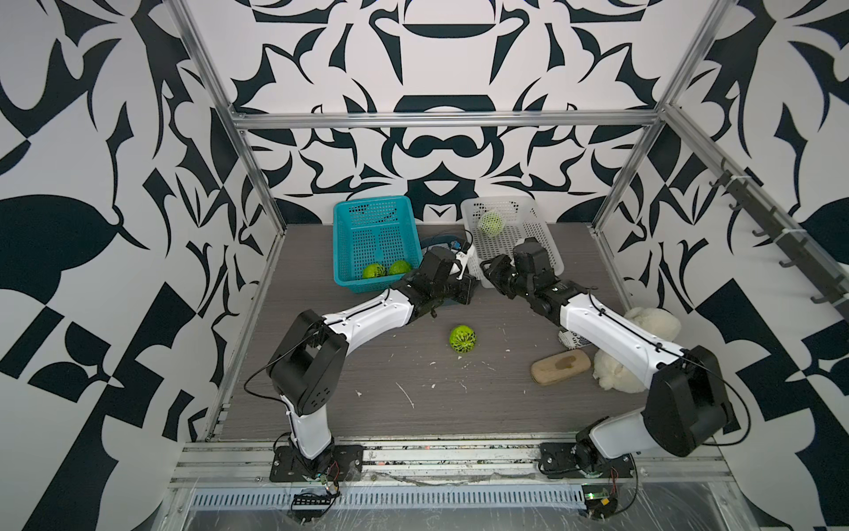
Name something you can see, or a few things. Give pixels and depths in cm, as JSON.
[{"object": "white foam net sleeve", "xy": [491, 223], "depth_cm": 112.8}, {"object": "green custard apple", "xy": [462, 340], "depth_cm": 88.0}, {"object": "green custard apple sleeved", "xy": [491, 224], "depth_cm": 113.1}, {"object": "green custard apple front", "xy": [372, 271], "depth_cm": 101.2}, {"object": "teal perforated plastic basket", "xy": [367, 231], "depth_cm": 120.1}, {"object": "tan sponge block", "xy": [545, 370], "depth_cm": 86.1}]
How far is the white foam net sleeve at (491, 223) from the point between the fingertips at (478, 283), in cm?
32.9
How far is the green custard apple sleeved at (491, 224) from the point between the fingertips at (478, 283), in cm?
33.0
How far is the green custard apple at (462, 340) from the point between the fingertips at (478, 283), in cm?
15.4
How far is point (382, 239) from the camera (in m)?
1.184
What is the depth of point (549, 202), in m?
1.195
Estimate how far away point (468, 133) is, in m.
1.006
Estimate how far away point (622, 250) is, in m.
1.142
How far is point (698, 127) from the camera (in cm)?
82.5
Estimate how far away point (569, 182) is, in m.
1.141
